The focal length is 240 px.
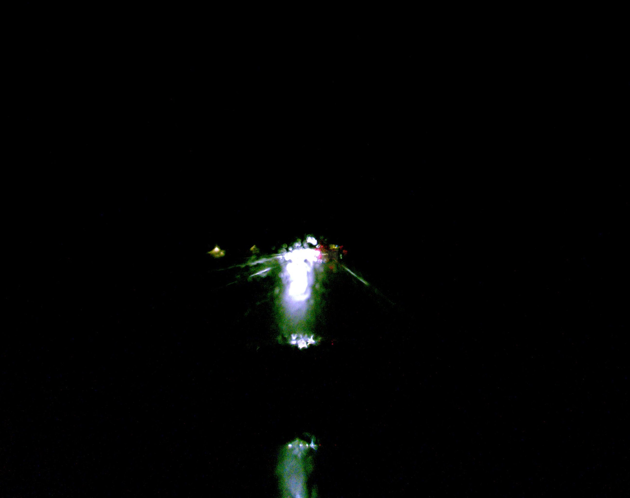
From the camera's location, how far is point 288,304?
268 inches

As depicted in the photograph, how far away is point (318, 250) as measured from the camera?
87.2 feet

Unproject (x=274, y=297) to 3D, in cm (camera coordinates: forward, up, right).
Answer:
(718, -151, -136)

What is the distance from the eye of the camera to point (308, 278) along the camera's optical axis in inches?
458

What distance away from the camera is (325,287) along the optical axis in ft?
28.7

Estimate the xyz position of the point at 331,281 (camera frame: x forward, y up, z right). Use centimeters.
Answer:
(1061, -150, 55)

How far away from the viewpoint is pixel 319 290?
8.38 metres

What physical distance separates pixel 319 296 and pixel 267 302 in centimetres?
161

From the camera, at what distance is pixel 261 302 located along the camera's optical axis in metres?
6.84

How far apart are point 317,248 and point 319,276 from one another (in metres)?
14.1

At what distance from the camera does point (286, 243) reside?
77.8 meters

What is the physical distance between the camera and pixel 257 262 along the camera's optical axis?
1085 inches

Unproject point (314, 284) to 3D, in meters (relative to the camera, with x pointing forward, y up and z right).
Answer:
(9.79, -1.52, -0.20)

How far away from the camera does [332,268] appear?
26593mm
